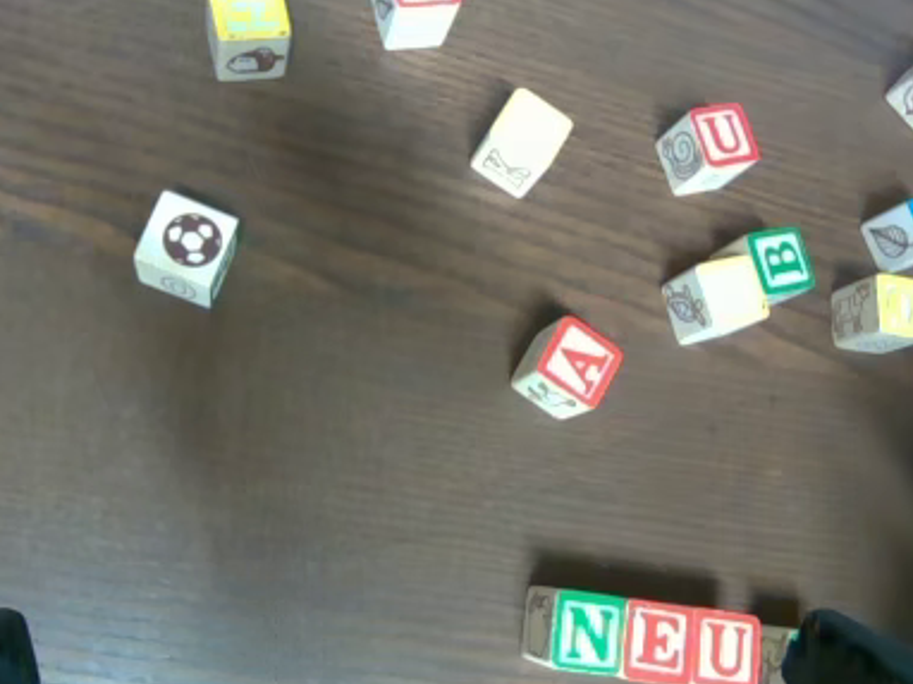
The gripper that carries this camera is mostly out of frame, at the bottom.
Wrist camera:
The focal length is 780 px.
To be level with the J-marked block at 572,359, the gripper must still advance 218 millimeters.
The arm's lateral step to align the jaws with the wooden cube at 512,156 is 47 millimeters right.
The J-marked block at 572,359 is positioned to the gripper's right.
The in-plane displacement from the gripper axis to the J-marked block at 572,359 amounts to 68 millimeters right and 59 millimeters down.
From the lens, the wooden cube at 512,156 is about 339 millimeters away.
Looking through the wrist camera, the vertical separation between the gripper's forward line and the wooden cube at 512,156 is 11 millimeters up.
